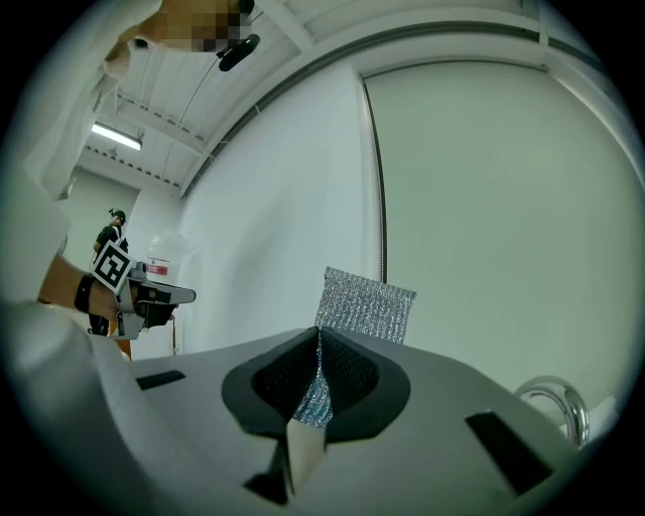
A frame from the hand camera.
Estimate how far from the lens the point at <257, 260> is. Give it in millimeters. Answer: 478 millimeters
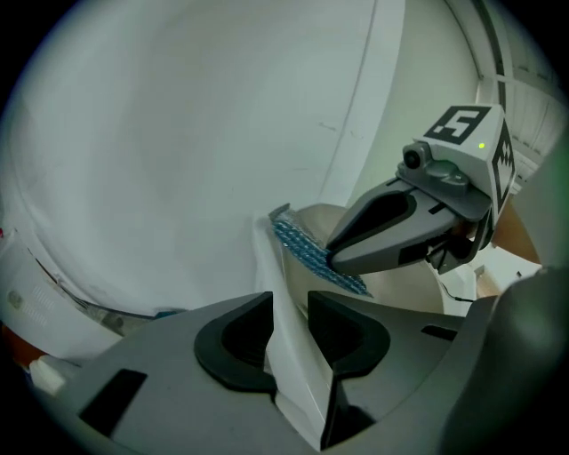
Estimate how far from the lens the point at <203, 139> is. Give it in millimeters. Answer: 184 millimeters
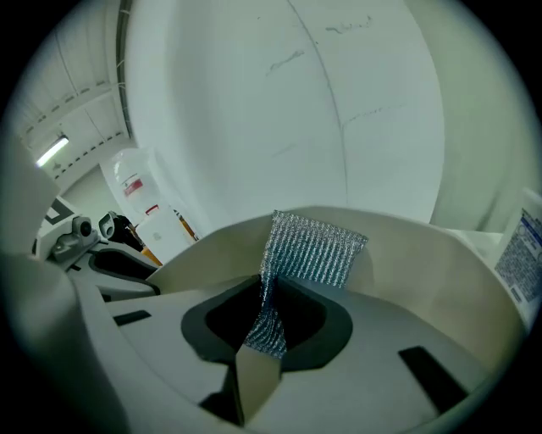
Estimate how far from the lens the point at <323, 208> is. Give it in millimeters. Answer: 161 millimeters
